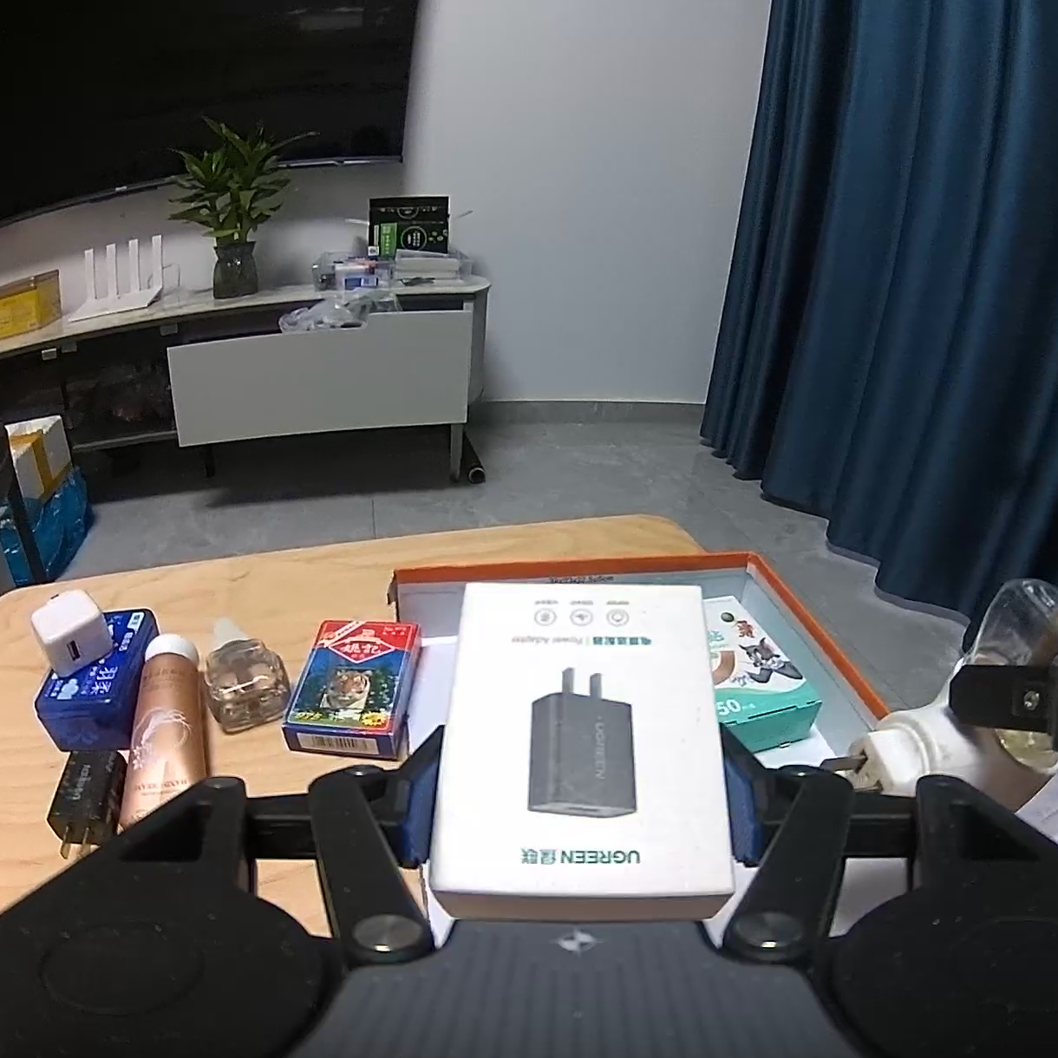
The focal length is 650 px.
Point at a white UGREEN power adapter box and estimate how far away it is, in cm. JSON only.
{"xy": [580, 773], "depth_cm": 11.8}
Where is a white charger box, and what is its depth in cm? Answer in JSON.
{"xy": [69, 628], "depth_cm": 24.9}
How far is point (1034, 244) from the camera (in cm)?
74.0
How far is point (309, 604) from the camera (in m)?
0.387
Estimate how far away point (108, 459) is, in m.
1.250
